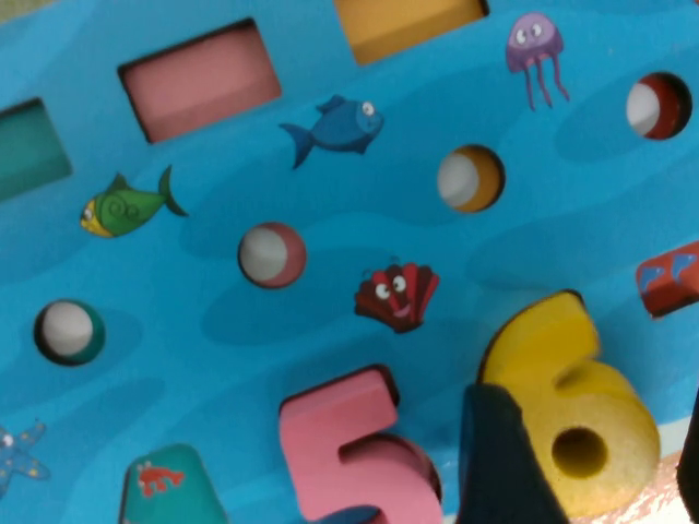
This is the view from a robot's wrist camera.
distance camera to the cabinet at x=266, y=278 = not in the image
